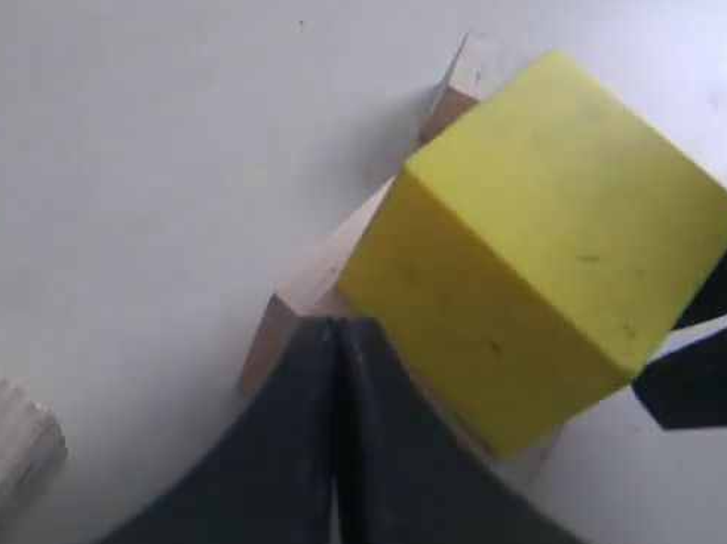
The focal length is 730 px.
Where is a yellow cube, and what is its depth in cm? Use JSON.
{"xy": [531, 255], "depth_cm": 14.5}
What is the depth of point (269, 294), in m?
0.28
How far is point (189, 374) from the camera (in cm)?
25.7
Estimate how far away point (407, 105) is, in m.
0.35
